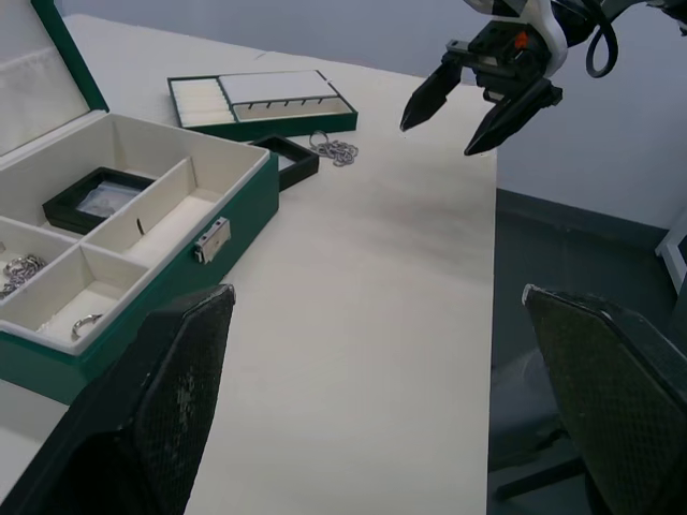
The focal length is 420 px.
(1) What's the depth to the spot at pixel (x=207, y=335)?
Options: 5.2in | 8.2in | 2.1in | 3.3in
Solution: 3.3in
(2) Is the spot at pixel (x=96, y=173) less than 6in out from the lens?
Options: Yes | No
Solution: No
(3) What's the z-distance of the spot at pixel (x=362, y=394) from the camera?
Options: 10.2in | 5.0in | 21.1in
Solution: 10.2in
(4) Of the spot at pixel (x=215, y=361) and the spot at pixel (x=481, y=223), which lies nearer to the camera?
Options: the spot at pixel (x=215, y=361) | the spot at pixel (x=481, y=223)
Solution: the spot at pixel (x=215, y=361)
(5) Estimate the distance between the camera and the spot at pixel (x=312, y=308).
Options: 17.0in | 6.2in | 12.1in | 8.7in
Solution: 12.1in
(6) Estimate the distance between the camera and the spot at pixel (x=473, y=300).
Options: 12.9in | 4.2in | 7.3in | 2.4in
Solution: 12.9in
